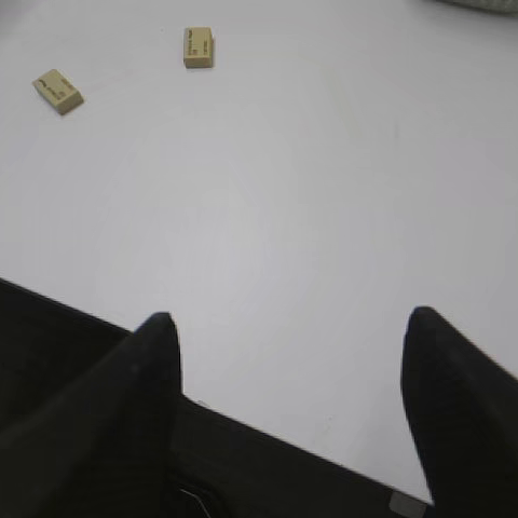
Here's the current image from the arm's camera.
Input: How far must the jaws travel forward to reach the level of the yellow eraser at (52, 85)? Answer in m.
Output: In the pointing direction, the distance still to close between the jaws and the yellow eraser at (52, 85) is 0.317m.
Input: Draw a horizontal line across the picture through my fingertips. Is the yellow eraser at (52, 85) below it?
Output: No.
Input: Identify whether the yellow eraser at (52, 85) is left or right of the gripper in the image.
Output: The yellow eraser at (52, 85) is positioned to the gripper's left.
